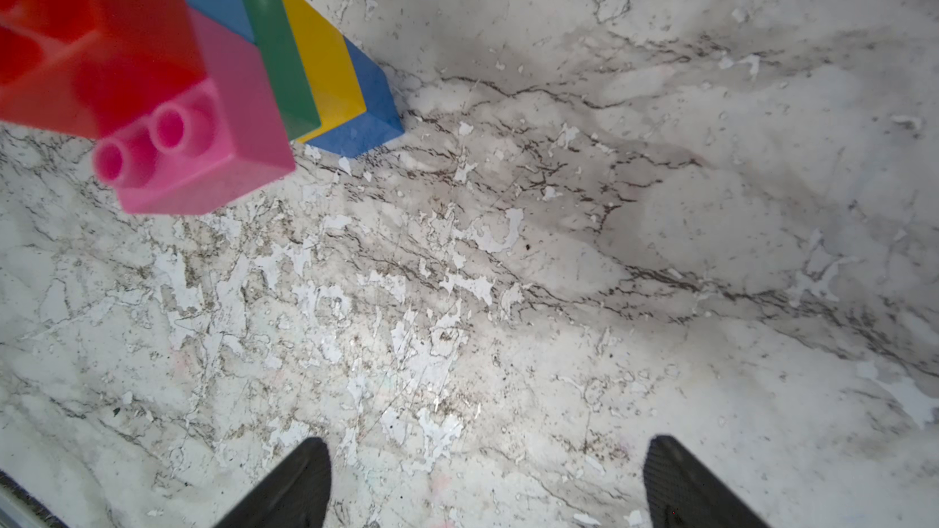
how much further forward from the gripper tips to the pink brick at (205,150)
A rough figure will do.
=> 1 cm.
Move the end effector until it points at the pink brick at (205,150) — how far in each direction, sideways and vertical? A rough figure will do.
=> Left: 5 cm; up: 7 cm.
